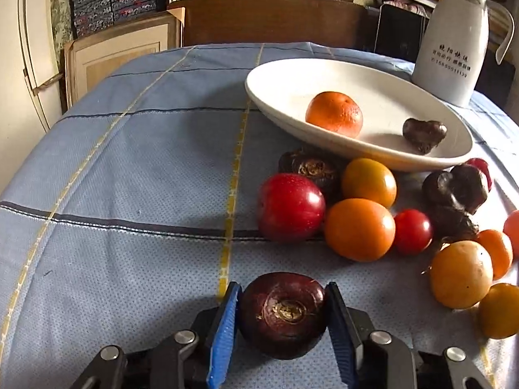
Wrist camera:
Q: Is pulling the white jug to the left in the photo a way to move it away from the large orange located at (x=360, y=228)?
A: No
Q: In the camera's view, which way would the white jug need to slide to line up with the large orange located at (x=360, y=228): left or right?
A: Left
